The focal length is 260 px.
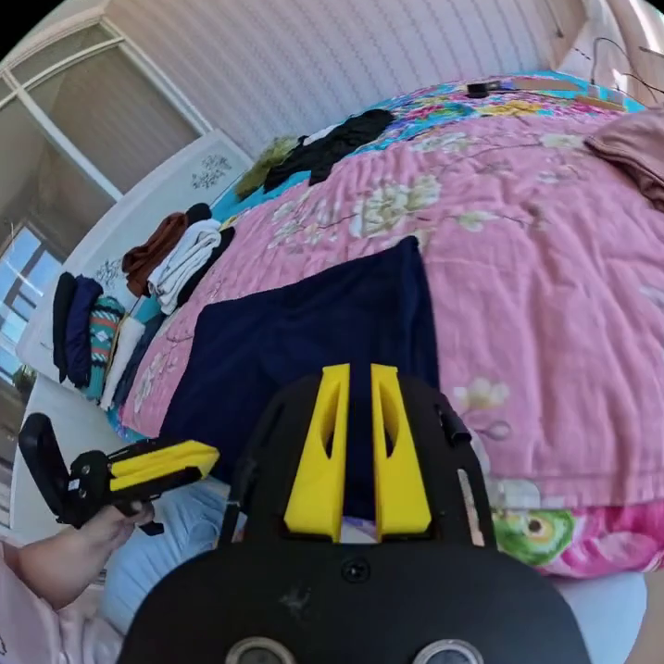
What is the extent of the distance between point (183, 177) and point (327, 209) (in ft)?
5.386

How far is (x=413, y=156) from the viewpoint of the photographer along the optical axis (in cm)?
54.9

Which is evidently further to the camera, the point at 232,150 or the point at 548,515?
the point at 232,150

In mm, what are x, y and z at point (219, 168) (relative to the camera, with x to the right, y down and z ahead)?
(-908, -1312, 1773)

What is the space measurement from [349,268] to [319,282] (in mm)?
53

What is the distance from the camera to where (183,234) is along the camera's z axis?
0.832 meters

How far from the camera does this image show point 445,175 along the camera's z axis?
1.426 feet

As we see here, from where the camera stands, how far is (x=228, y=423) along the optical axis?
35.7 centimetres

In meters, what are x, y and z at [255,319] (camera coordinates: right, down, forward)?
(-0.134, -0.024, 0.444)

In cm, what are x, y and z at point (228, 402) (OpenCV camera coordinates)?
(-16.3, 10.4, 37.7)

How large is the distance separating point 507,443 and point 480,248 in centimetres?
22.9

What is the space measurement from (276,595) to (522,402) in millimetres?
219

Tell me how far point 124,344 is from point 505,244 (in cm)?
112.8

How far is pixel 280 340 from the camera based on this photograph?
0.376 m

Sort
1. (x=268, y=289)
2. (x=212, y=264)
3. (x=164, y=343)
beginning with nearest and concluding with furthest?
(x=268, y=289), (x=164, y=343), (x=212, y=264)

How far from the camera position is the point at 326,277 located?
40.0 centimetres

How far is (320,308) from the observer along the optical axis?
36.8cm

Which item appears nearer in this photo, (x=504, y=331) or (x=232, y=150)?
(x=504, y=331)

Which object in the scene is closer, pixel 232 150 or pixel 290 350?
pixel 290 350

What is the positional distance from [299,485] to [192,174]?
2.219 metres

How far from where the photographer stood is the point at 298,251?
1.838 feet

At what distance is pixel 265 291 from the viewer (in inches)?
19.02

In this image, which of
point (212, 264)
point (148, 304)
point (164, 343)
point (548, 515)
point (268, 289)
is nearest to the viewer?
point (548, 515)
